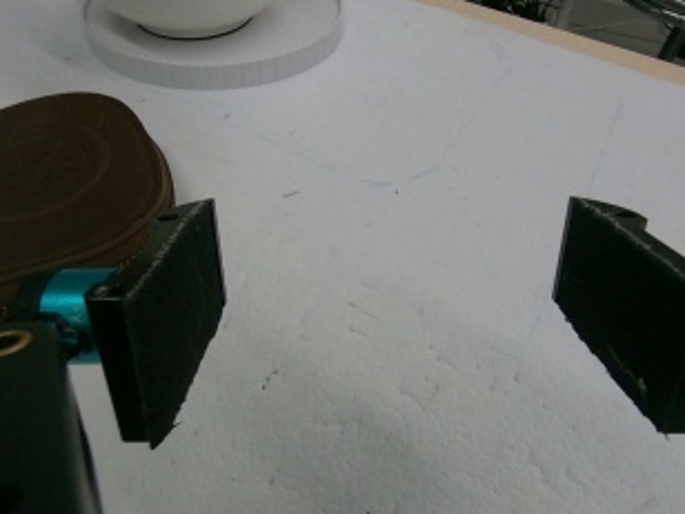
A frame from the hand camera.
Which one is closer up, the spot at [610, 76] or the brown zip pouch at [36, 199]? Answer in JSON.
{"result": "brown zip pouch at [36, 199]"}

depth of the spot at [568, 92]
I need it in mm. Answer in JSON.
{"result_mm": 290}

Is the spot at [203, 397] nearer the camera than the spot at [250, 78], or is it the reverse? Answer in JSON.
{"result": "spot at [203, 397]"}

Are the camera and the spot at [492, 123] separated by more than 600 mm? Answer in JSON.
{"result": false}

Does the spot at [359, 125] appear closer to the camera than the spot at [252, 257] in this picture? Answer in JSON.
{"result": false}

Using depth, how far is the spot at [492, 123] from the brown zip pouch at [36, 199]? I need it in mm. Answer in JSON.
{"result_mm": 221}

I want to know how far the spot at [203, 397] is from the spot at [568, 92]. I need it in mm. Answer in JSON.
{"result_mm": 268}

